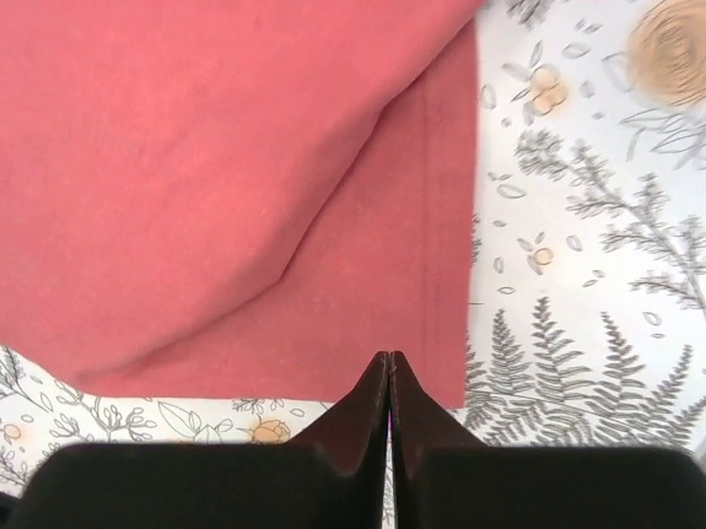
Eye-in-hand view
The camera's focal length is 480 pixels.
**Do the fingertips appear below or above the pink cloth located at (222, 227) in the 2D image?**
Below

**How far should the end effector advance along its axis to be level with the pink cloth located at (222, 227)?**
~0.081 metres

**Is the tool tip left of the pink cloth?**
No

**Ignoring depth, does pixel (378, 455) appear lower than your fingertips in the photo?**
Yes

